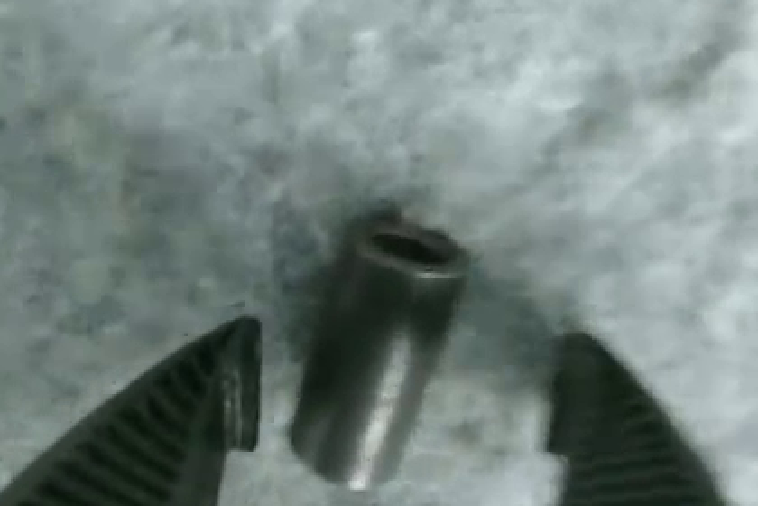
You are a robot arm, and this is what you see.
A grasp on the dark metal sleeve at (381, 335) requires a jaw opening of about 0.018 meters.
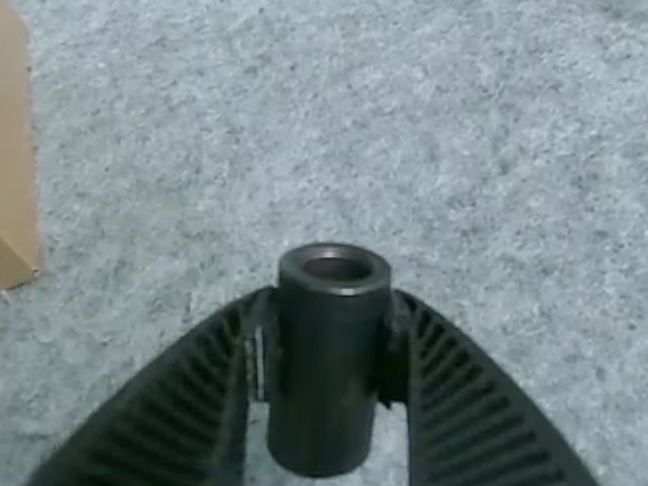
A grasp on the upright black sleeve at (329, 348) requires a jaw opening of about 0.022 meters.
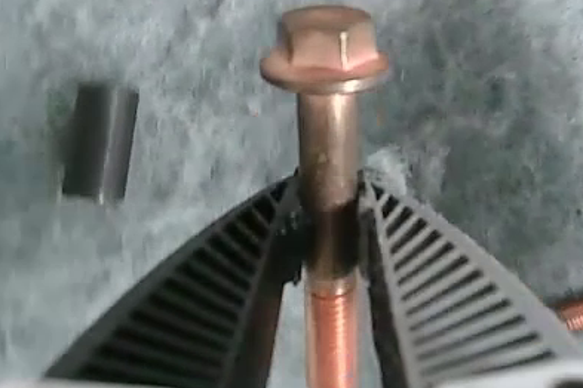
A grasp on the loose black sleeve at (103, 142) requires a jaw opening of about 0.020 meters.
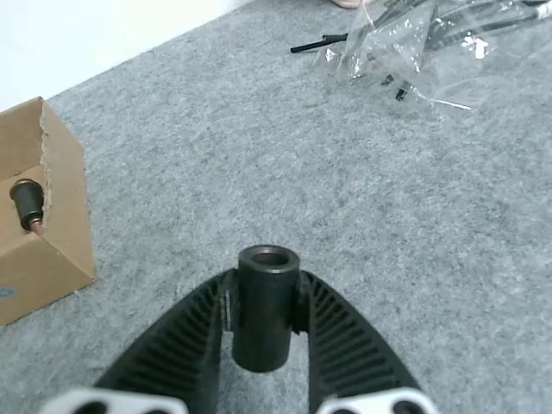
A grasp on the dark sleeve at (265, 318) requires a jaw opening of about 0.020 meters.
